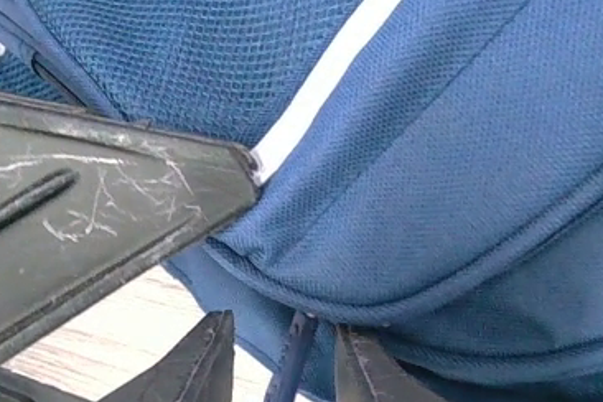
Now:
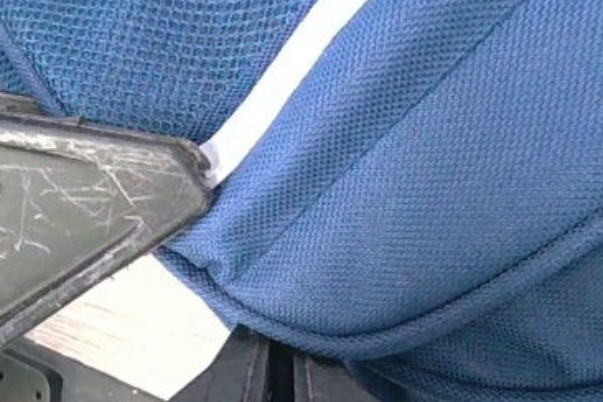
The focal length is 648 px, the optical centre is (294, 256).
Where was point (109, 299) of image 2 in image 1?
[93, 321]
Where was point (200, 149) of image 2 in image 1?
moved
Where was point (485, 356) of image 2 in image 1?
[474, 324]
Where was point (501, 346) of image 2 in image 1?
[489, 314]
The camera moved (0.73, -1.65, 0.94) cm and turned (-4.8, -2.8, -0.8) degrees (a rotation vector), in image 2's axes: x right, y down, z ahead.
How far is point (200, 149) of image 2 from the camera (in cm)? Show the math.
Same point in image 1: it moved, so can't triangulate
Depth ≈ 11.8 cm
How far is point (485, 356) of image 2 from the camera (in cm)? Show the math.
Same point in image 1: (474, 324)
Lens distortion: small
Without the rotation = (474, 324) rotated by (4.8, 2.8, 0.8) degrees = (507, 273)
Shift in y = 273 − 356 = -83 px
Pixels from centre = 273 − 256 = 17 px
Depth = (focal length × move down − pixels from centre × move ahead) ÷ shift = (648 × (-1.65) − 17 × 0.94) ÷ (-83) = (-1069.2 − 15.98) ÷ (-83) = -1085.18 ÷ (-83) = 13.1 cm
